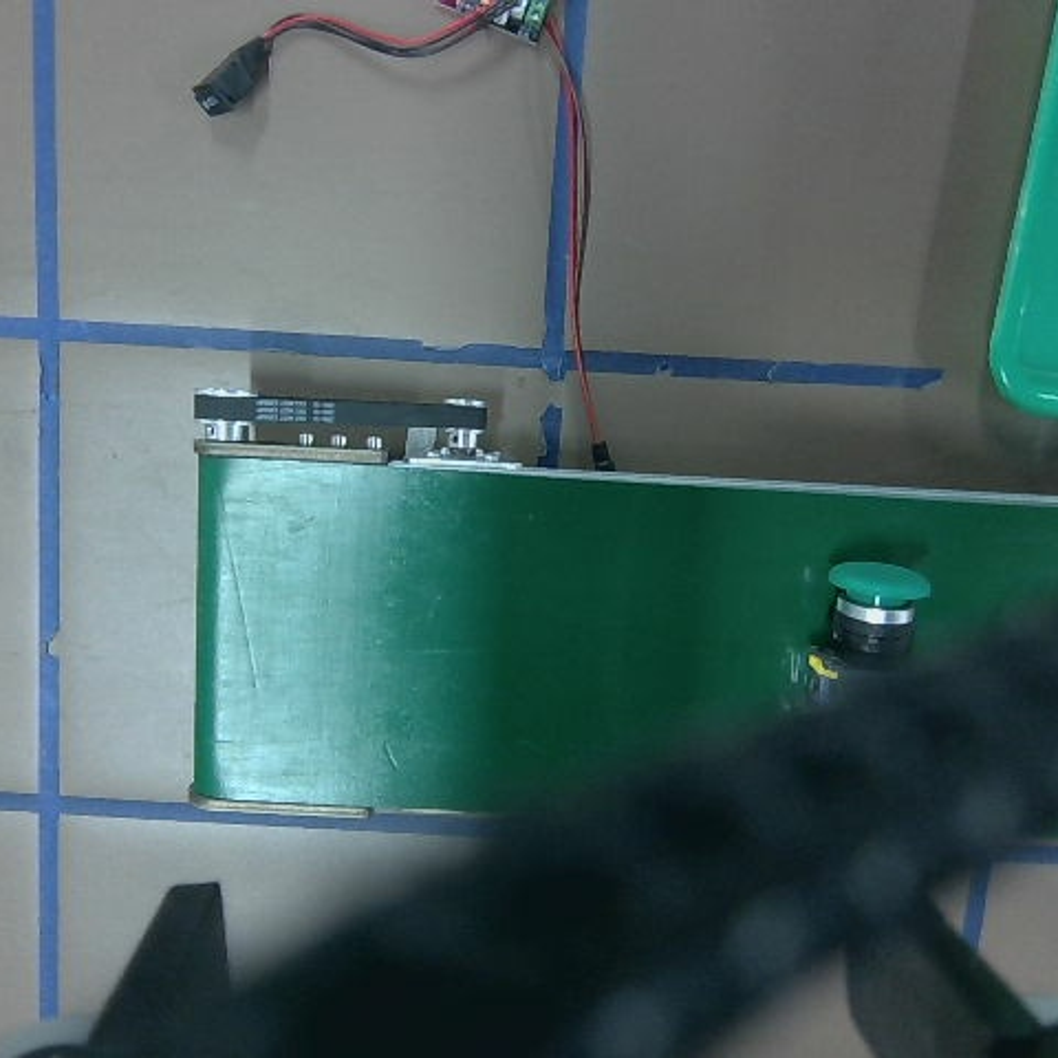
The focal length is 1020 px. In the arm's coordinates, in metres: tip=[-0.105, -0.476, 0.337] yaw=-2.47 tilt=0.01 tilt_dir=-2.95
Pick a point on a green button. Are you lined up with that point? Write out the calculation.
Green button: at (884, 585)
Where the gripper would land: (526, 899)
Offset right in the picture ~ 0.164 m
Offset up in the picture ~ 0.002 m
Picture right, in the arm's axes = (cos(yaw), sin(yaw)) = (cos(-2.47), sin(-2.47)) = (-0.783, -0.622)
Picture up, in the arm's axes = (-sin(yaw), cos(yaw)) = (0.622, -0.783)
Move = offset right * picture right + offset up * picture up = 0.164 * (-0.783, -0.622) + 0.002 * (0.622, -0.783) = (-0.127, -0.104) m
Target = tip + move = (-0.105, -0.476) + (-0.127, -0.104) = (-0.232, -0.580) m
Length of the move = sqrt((-0.127)**2 + (-0.104)**2) = 0.164 m
Lined up (within 0.02 m)? 0.164 >= 0.02, so no
